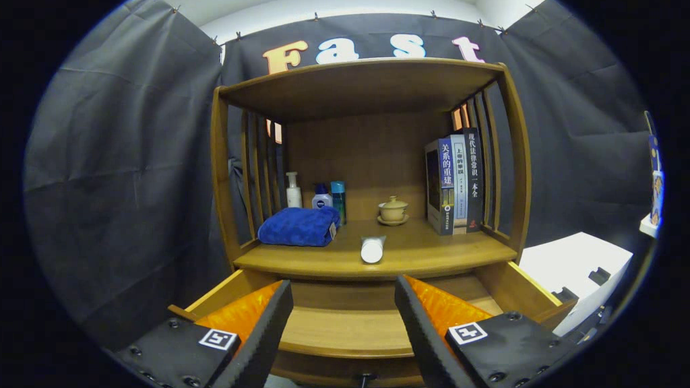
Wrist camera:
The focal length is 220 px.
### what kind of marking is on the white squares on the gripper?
black square fiducial-style pattern

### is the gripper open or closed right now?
open, fingers apart

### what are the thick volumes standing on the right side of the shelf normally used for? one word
reading

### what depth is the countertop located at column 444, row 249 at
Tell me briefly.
I'd estimate 390mm.

